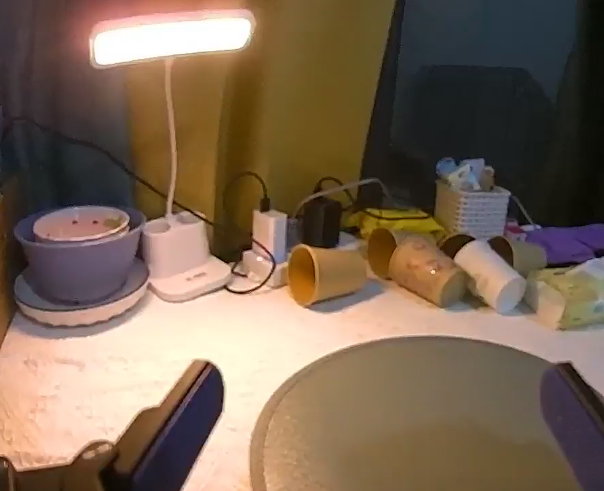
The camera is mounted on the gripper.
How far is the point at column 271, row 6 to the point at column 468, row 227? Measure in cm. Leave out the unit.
45.1
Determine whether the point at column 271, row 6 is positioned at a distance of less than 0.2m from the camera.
no
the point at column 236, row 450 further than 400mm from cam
no
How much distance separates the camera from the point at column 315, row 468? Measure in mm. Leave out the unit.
259
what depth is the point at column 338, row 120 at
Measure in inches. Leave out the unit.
23.2
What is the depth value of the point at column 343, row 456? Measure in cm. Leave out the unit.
27.1
